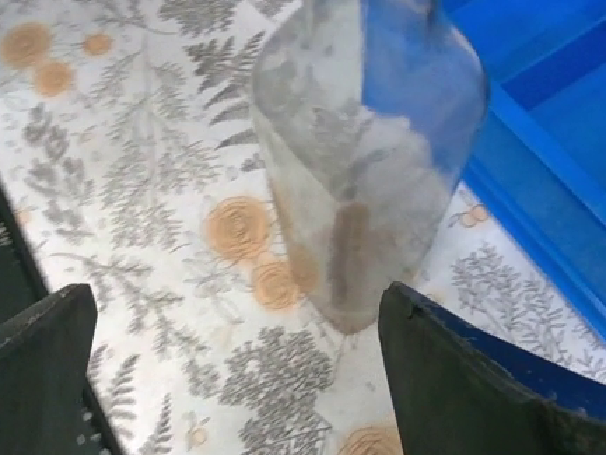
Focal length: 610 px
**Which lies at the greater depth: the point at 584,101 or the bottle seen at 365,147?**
My answer is the point at 584,101.

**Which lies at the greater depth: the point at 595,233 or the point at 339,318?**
My answer is the point at 339,318.

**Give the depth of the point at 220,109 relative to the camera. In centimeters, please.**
I'd estimate 38.0 cm.

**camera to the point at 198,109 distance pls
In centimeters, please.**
Somewhere near 38.2 cm.

